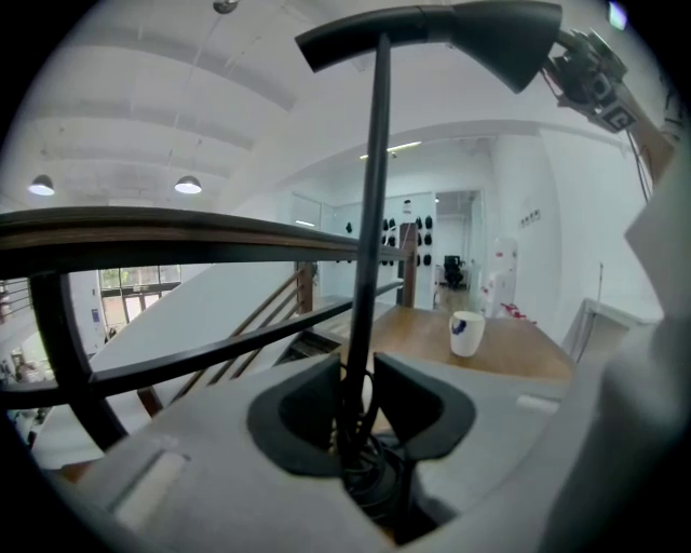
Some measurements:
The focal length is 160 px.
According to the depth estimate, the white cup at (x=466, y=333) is 0.34 metres from the camera.
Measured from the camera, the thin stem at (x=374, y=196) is 0.10 metres away.
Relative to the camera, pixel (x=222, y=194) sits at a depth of 4.10 metres.
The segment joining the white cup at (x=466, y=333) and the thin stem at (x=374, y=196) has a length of 0.41 metres.
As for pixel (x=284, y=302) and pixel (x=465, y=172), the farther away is pixel (x=465, y=172).
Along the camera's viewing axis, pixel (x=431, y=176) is 3.10 metres out.
